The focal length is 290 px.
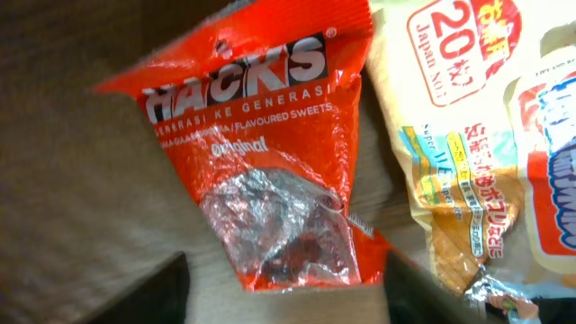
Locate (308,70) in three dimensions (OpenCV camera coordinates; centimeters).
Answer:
(0.7, -3.5, 11.3)

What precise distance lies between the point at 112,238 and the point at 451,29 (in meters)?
0.229

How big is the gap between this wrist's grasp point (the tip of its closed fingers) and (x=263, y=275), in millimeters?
69

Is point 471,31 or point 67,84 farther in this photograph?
point 67,84

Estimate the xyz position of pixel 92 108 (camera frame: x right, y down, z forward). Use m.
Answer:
(-0.111, -0.031, 0.163)

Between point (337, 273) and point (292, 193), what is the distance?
0.154 ft

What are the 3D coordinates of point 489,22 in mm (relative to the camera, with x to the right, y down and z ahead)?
(72, -50, 104)

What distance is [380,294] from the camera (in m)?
0.218

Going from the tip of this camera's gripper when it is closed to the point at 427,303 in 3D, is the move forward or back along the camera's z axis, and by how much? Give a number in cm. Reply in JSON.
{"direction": "back", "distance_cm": 2.9}

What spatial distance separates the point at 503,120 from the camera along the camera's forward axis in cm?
12.2

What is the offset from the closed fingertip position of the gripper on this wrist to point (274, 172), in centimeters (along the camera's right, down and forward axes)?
(-0.5, -2.9, 3.5)

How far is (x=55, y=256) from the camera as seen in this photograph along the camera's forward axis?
0.211 meters

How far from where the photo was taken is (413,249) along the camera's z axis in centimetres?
19.8

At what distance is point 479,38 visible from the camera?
106 mm

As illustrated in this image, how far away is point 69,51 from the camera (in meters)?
0.151

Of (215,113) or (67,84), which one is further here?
(67,84)

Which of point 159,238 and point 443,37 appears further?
point 159,238

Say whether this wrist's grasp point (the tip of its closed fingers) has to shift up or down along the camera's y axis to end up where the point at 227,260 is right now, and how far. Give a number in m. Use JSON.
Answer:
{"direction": "down", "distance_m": 0.036}

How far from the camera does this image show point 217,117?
123 millimetres

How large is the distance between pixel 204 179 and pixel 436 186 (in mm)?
113

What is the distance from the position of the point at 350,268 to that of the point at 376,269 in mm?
13

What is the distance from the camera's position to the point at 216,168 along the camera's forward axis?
0.134 meters

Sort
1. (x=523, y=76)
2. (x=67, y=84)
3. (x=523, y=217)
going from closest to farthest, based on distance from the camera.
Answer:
(x=523, y=76) < (x=523, y=217) < (x=67, y=84)

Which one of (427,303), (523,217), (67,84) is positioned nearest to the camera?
(427,303)

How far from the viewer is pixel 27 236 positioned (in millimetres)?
204

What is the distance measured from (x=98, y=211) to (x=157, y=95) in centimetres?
10.9
